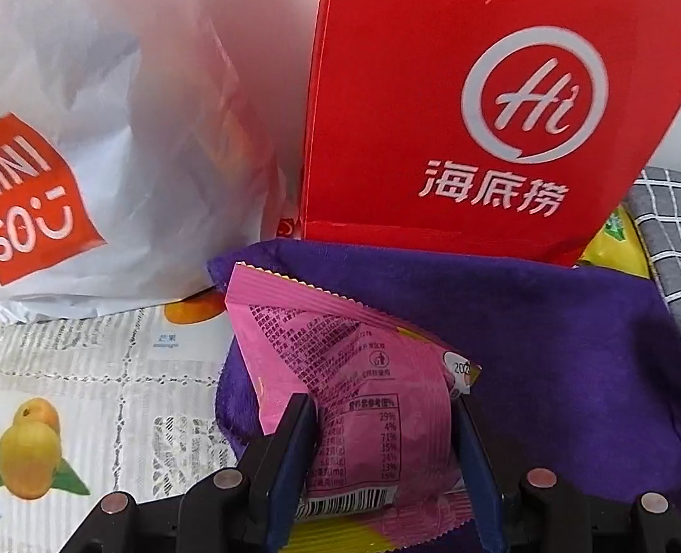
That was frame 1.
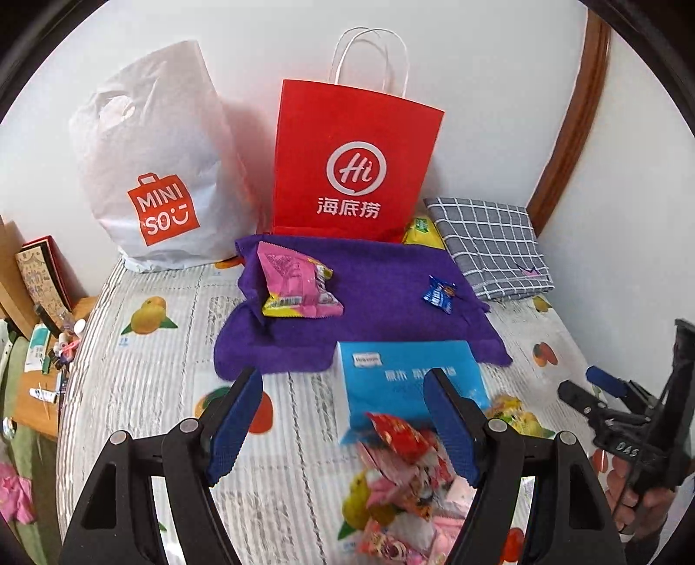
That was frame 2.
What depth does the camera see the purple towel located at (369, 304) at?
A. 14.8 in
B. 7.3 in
A
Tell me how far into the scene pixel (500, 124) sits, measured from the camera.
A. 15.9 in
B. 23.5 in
A
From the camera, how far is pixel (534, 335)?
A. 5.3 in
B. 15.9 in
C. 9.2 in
B
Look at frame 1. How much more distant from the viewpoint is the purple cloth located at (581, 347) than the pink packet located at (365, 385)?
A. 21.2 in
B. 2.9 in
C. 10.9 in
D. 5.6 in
D
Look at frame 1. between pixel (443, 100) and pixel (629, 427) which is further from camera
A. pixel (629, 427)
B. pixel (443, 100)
A
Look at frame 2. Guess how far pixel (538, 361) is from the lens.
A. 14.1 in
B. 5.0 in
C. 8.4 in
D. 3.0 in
A
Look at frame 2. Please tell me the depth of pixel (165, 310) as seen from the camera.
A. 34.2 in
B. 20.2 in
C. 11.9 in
C
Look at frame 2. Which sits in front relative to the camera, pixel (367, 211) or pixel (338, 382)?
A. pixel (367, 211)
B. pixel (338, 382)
B
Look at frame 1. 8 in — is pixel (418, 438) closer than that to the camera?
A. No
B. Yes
B
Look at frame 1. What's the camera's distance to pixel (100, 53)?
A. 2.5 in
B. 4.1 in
B
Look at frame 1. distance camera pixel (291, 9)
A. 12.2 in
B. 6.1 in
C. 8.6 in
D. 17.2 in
C
